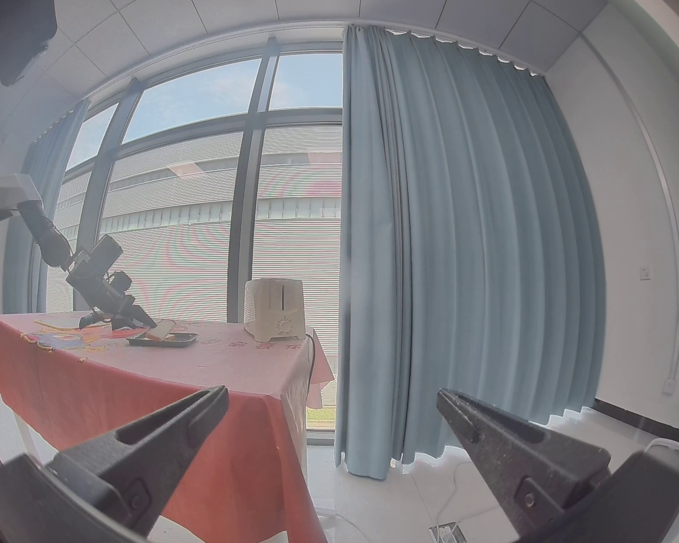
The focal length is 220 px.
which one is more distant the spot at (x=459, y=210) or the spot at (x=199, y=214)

The spot at (x=199, y=214)

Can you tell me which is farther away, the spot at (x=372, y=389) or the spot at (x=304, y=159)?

The spot at (x=304, y=159)

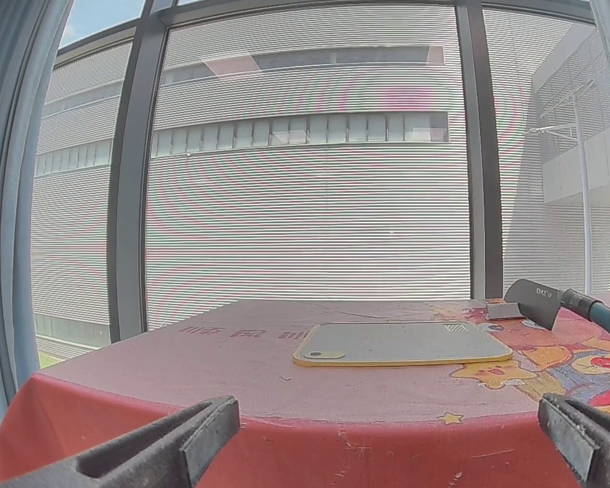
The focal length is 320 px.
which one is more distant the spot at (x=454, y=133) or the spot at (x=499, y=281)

The spot at (x=454, y=133)

